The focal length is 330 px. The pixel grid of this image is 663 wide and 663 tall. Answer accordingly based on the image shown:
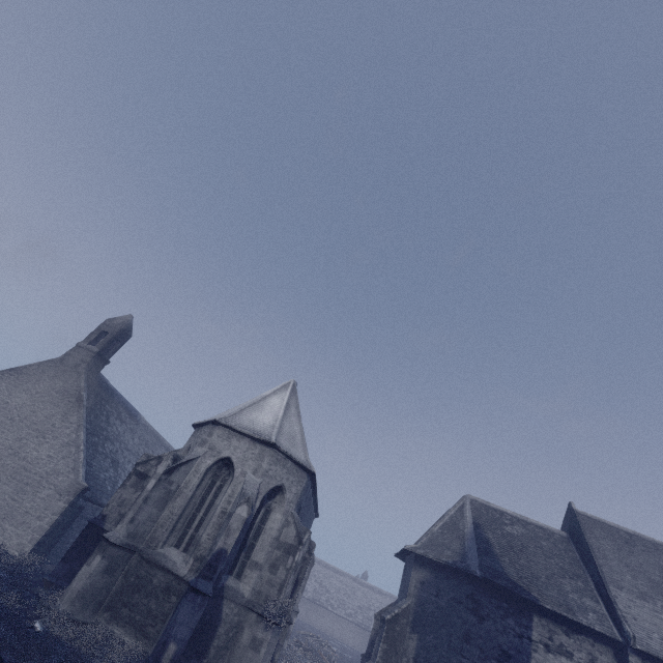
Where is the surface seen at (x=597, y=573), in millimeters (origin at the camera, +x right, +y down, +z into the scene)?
(13376, 12177, 16688)

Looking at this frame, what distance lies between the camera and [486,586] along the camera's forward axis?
15.6 metres

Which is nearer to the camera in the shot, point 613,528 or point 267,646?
point 267,646

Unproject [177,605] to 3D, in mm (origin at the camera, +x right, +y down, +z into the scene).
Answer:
(-4967, 8847, 10703)

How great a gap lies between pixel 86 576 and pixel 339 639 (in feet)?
193

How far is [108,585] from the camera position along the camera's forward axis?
11.0m

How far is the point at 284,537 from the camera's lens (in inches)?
547

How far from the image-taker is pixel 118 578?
11.3 m

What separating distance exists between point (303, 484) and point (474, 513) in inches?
448

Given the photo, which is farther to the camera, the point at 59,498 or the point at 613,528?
the point at 613,528

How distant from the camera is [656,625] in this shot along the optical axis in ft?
48.7

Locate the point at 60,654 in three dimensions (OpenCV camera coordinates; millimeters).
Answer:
(-6522, 7768, 7980)

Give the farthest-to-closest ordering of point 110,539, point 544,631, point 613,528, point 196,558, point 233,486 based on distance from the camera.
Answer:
point 613,528, point 544,631, point 233,486, point 196,558, point 110,539

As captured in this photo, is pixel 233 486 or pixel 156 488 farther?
pixel 233 486

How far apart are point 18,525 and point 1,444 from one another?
503cm

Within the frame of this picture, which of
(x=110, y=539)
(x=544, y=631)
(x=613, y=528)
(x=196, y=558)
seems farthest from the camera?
(x=613, y=528)

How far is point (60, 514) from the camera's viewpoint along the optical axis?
15250mm

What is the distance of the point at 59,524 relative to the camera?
604 inches

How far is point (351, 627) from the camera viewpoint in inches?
2093

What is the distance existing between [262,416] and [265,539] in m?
5.07

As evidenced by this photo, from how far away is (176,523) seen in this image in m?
12.7

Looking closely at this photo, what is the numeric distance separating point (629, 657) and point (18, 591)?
22968 millimetres

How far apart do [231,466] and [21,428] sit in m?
13.3
